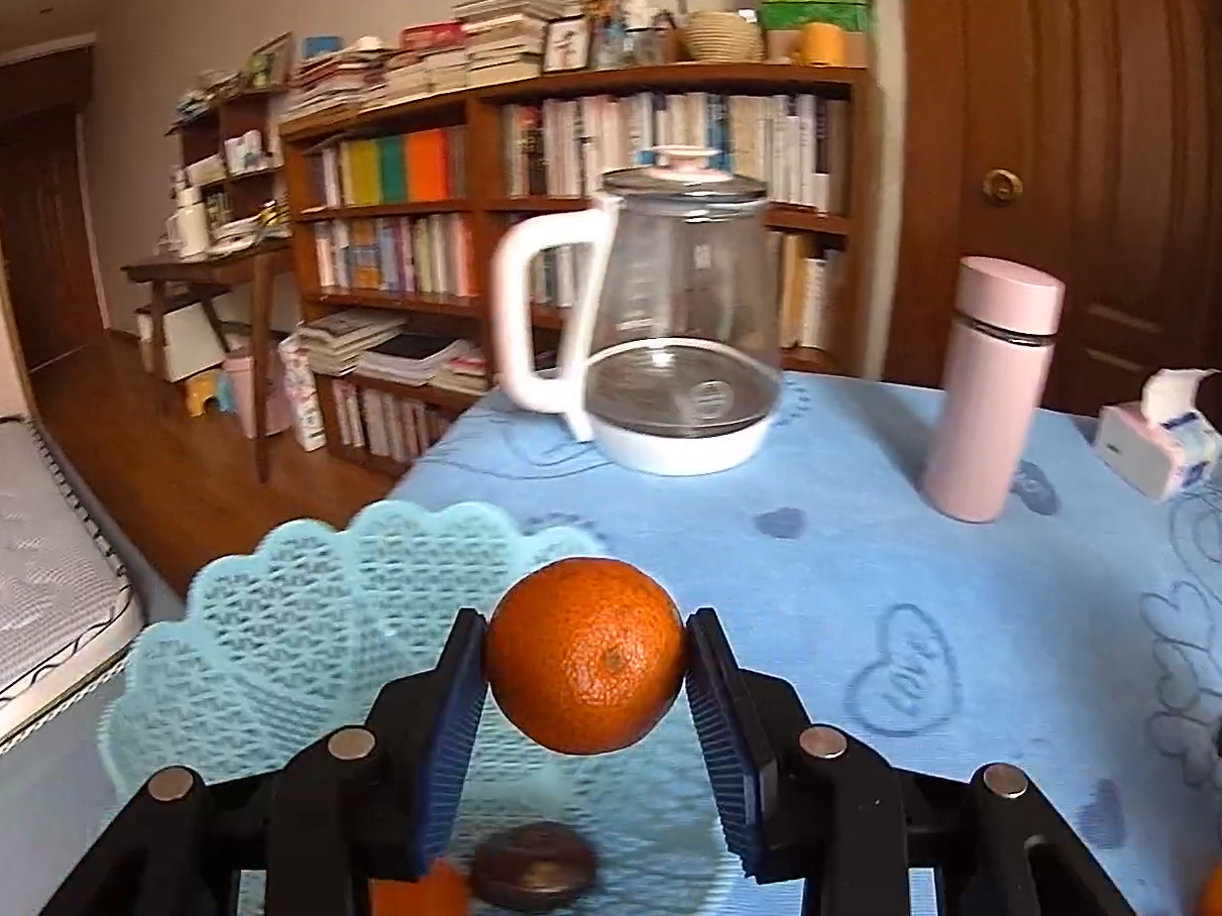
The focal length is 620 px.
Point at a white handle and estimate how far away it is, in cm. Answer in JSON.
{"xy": [557, 395], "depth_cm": 41.4}
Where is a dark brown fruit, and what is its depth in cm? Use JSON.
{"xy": [529, 869], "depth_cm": 15.7}
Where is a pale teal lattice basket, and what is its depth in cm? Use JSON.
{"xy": [283, 650], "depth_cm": 23.0}
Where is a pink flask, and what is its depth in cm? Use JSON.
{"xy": [1000, 349], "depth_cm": 29.1}
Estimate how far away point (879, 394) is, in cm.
49.1
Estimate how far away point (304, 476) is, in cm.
192.3
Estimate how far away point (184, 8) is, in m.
2.006
